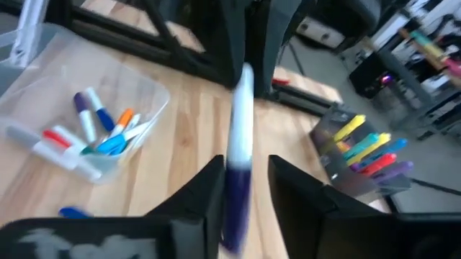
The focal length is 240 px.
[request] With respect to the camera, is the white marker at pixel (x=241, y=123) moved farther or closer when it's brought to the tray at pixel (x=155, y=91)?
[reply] farther
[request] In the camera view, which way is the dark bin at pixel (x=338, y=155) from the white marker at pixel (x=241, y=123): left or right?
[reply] right
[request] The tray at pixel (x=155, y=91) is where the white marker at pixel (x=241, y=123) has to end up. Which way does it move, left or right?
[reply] left
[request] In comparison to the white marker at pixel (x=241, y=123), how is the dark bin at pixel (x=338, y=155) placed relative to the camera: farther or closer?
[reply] farther
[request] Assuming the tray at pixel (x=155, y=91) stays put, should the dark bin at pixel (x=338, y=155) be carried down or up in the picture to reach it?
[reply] up
